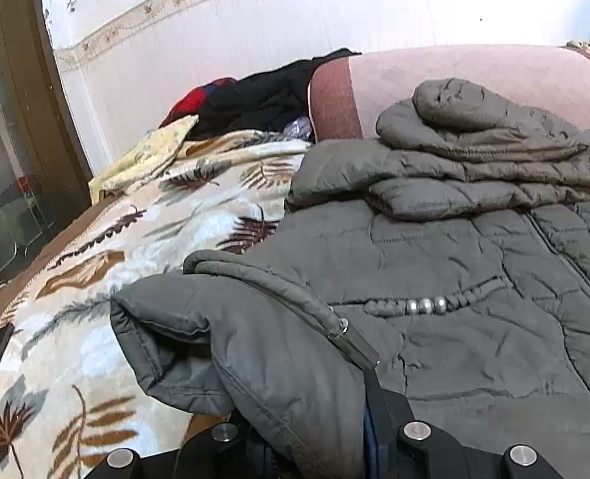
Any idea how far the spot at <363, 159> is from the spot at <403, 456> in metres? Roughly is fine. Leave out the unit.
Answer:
0.34
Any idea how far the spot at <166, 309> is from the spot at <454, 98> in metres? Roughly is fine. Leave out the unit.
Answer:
0.44
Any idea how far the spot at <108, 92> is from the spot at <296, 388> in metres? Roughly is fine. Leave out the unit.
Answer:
1.28
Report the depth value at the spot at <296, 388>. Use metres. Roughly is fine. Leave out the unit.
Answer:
0.08
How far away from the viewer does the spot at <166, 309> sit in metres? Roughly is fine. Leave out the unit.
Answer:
0.09
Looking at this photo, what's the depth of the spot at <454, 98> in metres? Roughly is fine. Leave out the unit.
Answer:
0.40
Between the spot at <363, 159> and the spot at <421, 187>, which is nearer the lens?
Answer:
spot at <421, 187>
